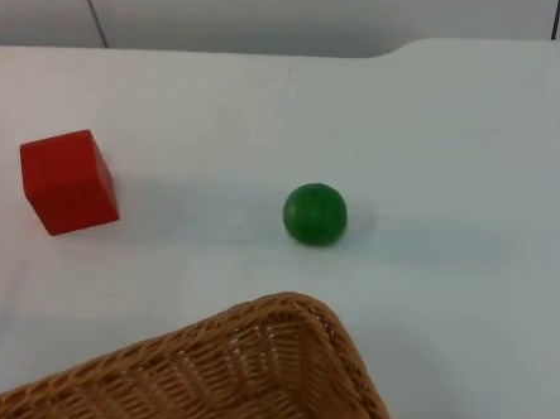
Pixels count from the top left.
distance camera the green ball
Measure in centimeters. Answer: approx. 52.4 cm
distance camera the red cube
Measure in centimeters. Answer: approx. 52.4 cm
Across, is the green ball bigger than 3 cm? Answer: yes
